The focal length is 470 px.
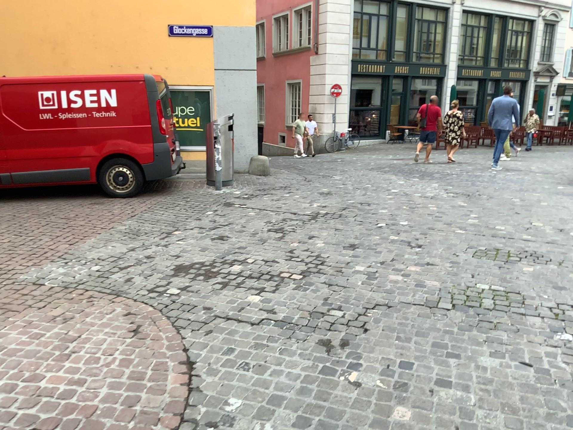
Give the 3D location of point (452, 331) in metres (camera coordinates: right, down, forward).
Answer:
(1.09, 0.74, 3.04)

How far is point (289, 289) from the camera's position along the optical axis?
3.80m

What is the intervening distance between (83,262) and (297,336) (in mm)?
2474

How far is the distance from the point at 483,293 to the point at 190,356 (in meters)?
2.26

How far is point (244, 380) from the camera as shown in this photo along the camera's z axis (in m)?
2.54

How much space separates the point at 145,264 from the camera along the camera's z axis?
441 centimetres

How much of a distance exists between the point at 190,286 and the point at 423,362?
1965 millimetres

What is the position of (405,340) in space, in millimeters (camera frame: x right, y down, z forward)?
(763, 774, 2936)

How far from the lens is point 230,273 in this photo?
13.7ft

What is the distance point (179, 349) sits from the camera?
2.87 m

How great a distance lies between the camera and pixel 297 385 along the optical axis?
249cm

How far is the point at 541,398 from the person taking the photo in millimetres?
2324

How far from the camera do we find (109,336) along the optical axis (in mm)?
3020

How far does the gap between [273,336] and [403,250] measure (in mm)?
2107

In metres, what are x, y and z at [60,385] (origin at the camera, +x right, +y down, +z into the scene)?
(-1.16, 0.89, 2.48)

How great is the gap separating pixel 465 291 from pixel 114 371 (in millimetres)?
2593

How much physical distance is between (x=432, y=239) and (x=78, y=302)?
344cm

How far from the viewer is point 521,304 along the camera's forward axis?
3.42m
